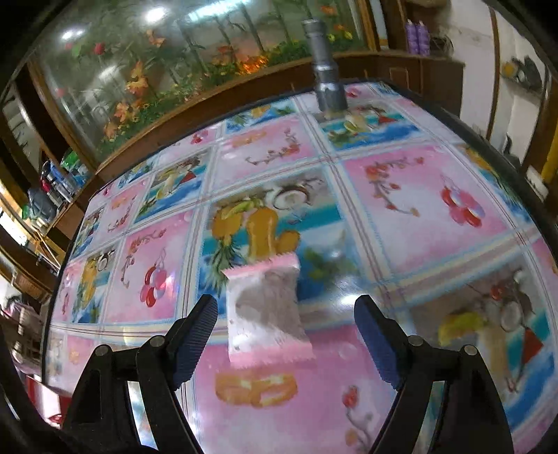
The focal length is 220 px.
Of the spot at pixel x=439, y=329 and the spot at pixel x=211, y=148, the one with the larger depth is the spot at pixel x=211, y=148.
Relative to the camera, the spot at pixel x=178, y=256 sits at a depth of 0.189 metres.
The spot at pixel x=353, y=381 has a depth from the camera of 0.096 metres.
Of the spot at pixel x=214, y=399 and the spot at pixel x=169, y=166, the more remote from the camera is the spot at pixel x=169, y=166.
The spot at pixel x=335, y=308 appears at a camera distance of 0.125 metres.
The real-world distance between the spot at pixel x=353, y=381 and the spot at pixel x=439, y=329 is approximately 0.060 metres.
